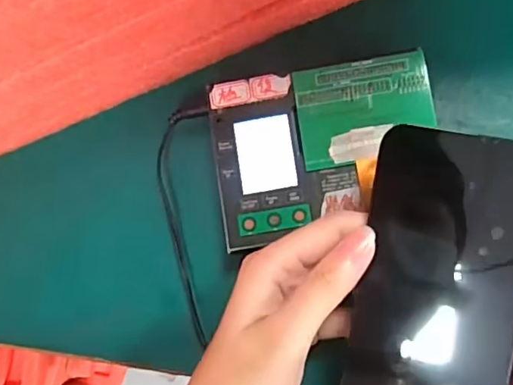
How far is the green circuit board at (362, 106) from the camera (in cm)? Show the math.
Edge pixels: (297, 124), (433, 98)
Real span ~ 7.7 cm
Apparent span = sqrt((433 - 297)**2 + (124 - 98)**2) = 138 px
Focal length ~ 530 px
Depth = focal length * real span / apparent span = 530 * 7.7 / 138 = 29.6 cm
